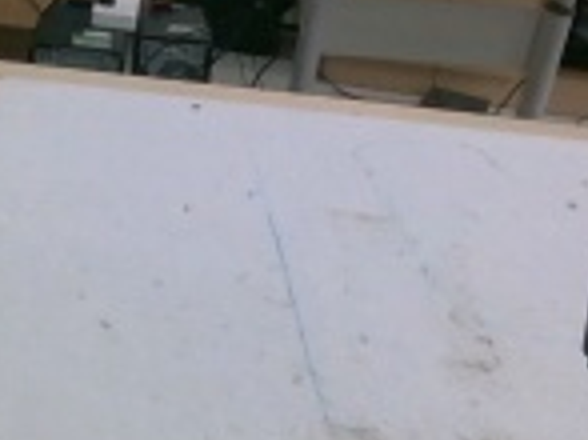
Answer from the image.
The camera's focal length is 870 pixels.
**Report the depth value at the point at [142, 62].
A. 1759 millimeters
B. 565 millimeters
C. 825 millimeters
D. 1205 millimeters**
A

**Taking the point at [342, 394] as the reference, how far behind it is the point at [410, 118] in depth?
A. 249 millimeters
B. 173 millimeters**
A

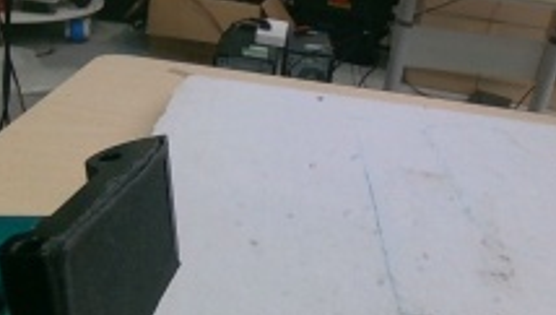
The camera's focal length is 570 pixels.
**Report the depth value at the point at [307, 303].
A. 127 millimeters
B. 226 millimeters**
B

**Taking the point at [68, 290] as the reference, how far behind it is the point at [417, 53] in depth?
A. 1903 millimeters
B. 3573 millimeters
C. 1014 millimeters
D. 540 millimeters**
A

